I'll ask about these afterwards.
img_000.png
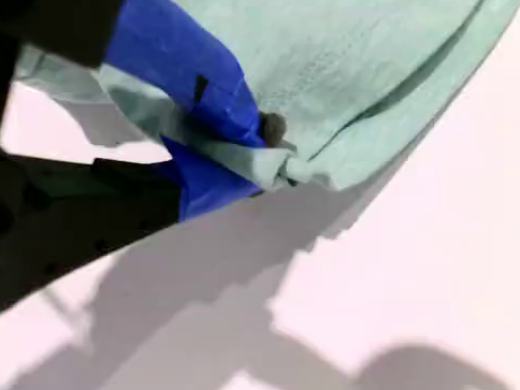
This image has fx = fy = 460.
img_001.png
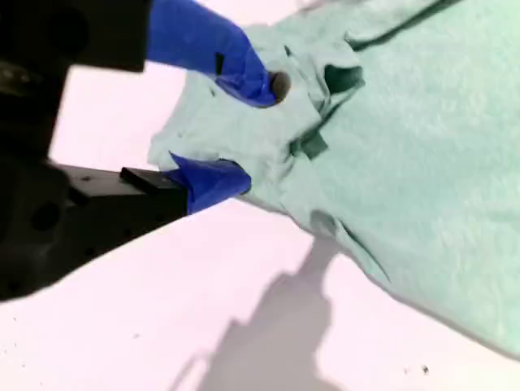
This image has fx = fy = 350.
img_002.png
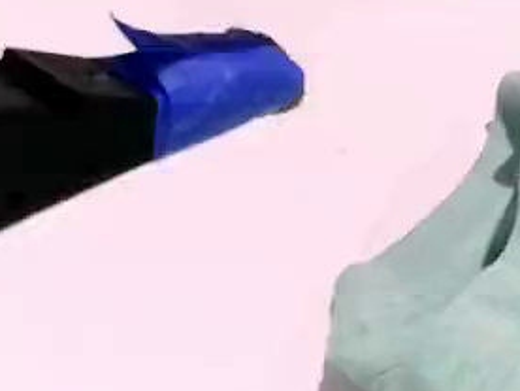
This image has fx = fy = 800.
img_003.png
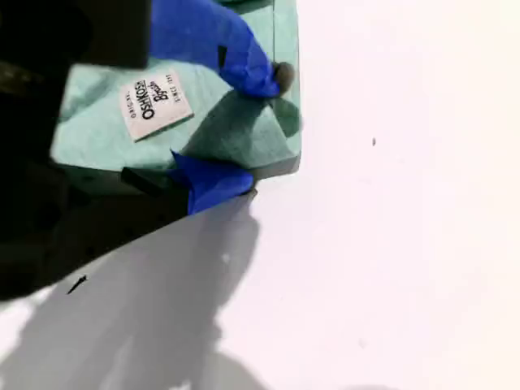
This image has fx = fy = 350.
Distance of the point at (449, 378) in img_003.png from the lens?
Maybe 0.080 m.
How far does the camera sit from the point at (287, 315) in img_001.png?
Maybe 0.173 m.
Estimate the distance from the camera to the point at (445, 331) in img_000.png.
Around 0.114 m.
